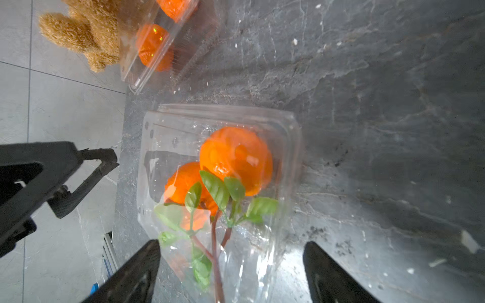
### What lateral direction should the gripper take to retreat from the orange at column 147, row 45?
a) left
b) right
b) right

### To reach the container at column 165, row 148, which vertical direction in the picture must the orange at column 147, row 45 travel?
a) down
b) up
a) down

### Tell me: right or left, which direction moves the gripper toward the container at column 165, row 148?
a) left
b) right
a) left

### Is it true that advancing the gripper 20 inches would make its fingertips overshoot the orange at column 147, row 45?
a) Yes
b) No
a) Yes

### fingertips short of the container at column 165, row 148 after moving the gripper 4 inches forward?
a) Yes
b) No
a) Yes

